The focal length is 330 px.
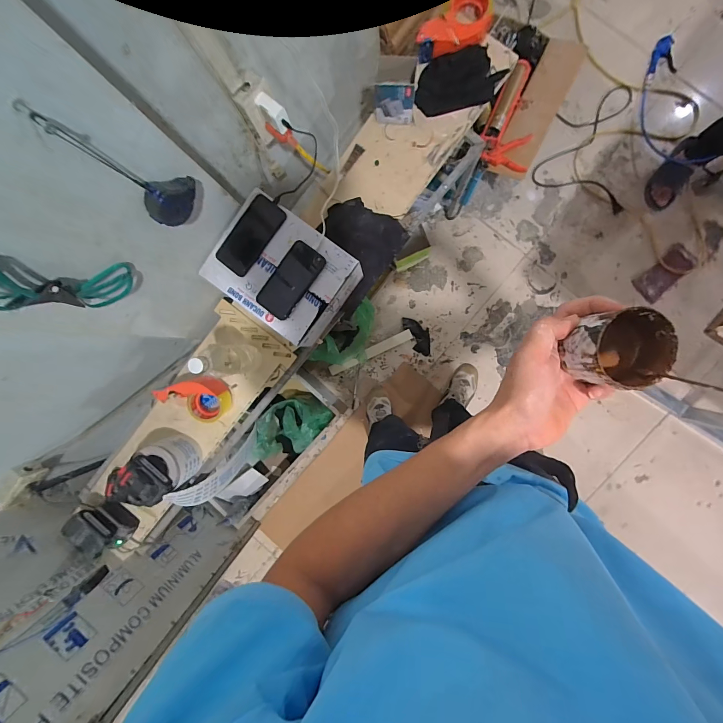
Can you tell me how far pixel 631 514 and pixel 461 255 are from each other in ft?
4.05

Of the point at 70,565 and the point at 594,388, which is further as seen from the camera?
the point at 70,565

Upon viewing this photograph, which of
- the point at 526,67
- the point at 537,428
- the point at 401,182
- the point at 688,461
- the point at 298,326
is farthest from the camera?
the point at 688,461

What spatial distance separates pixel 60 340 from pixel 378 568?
82.5 cm

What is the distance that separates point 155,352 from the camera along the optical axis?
3.360ft

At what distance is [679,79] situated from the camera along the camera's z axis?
4.010 feet

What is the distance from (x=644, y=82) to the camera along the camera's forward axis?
1258 millimetres

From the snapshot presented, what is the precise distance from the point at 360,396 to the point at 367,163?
0.86 metres

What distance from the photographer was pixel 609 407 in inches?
50.66

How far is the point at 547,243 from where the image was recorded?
1.29 m

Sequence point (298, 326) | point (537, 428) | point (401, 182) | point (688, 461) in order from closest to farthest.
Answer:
point (537, 428) → point (298, 326) → point (401, 182) → point (688, 461)

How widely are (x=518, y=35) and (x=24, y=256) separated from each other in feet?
4.59

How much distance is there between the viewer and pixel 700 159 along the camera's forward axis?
114.7 centimetres

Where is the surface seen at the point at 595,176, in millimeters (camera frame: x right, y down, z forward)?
(882, -696, 1245)

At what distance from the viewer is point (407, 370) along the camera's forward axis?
1361 mm

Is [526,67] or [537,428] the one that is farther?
[526,67]

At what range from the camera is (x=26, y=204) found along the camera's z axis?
395 mm

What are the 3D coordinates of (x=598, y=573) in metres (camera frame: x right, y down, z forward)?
(0.156, 0.140, 0.218)

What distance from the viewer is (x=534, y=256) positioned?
129.4 cm

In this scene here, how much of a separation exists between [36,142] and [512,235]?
1.36 meters

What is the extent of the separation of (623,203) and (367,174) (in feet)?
3.51

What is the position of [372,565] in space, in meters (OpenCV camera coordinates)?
(0.010, 0.186, 0.301)
